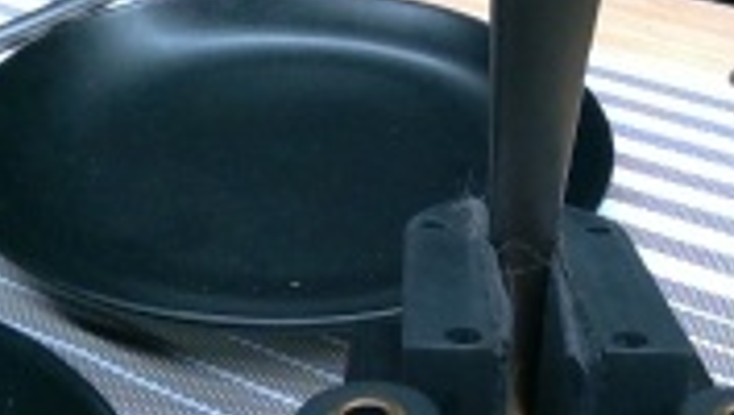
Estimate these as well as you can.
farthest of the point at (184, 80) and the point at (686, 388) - The point at (184, 80).
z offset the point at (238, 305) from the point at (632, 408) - 16cm.
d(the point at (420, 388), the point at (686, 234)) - 24cm.
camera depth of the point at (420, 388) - 8cm.
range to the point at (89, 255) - 26cm.
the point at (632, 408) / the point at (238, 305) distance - 17cm.
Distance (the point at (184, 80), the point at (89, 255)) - 11cm.
